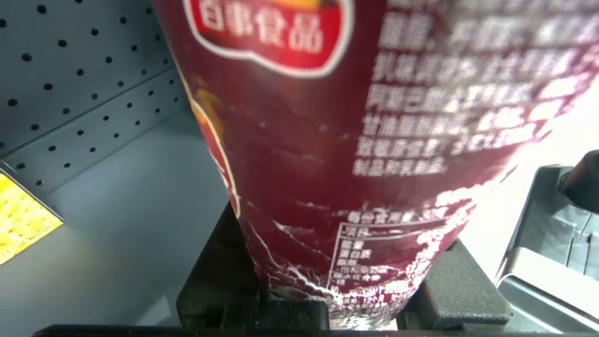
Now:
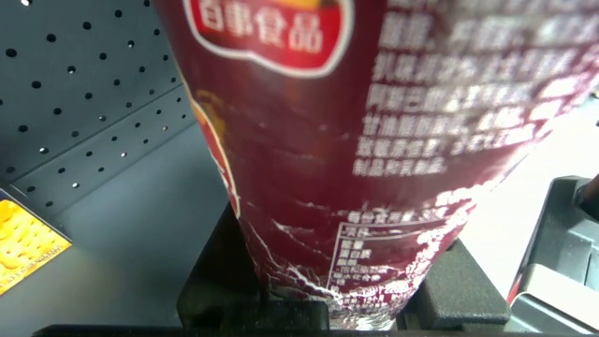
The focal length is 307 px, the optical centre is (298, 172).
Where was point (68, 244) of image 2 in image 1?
[59, 223]
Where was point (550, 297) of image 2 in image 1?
[535, 278]
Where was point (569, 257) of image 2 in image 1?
[552, 241]
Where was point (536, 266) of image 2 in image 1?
[521, 249]
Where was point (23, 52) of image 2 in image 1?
[14, 24]
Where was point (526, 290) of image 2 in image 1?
[511, 272]
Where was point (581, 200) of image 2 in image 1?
[565, 187]
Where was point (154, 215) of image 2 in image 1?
[147, 195]
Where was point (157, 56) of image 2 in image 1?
[150, 35]
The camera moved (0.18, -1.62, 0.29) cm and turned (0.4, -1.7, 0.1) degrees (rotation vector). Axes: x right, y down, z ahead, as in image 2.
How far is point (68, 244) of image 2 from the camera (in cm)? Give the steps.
Match in image 1: (59, 223)
Lens distortion: small
With the camera's turn undone = (59, 223) rotated by (-0.4, 1.7, -0.1) degrees = (73, 224)
Disparity in y = 224 - 244 = -20 px
Pixels from centre = 224 - 172 = 52 px
Depth = (focal length * move down - pixels from centre * move ahead) / disparity = (307 * (-1.62) - 52 * 0.29) / (-20) = (-497.34 - 15.08) / (-20) = -512.42 / (-20) = 25.6 cm
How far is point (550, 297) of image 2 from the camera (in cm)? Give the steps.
Match in image 1: (535, 278)
Lens distortion: small
With the camera's turn undone = (535, 278) rotated by (-0.4, 1.7, -0.1) degrees = (551, 283)
Disparity in y = 283 - 297 = -14 px
Pixels from centre = 283 - 172 = 111 px
Depth = (focal length * move down - pixels from centre * move ahead) / disparity = (307 * (-1.62) - 111 * 0.29) / (-14) = (-497.34 - 32.19) / (-14) = -529.53 / (-14) = 37.8 cm
